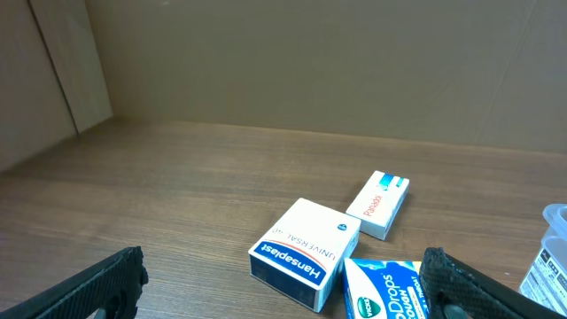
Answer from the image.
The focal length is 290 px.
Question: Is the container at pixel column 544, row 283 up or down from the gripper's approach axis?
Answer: Down.

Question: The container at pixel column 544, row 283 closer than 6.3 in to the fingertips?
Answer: No.

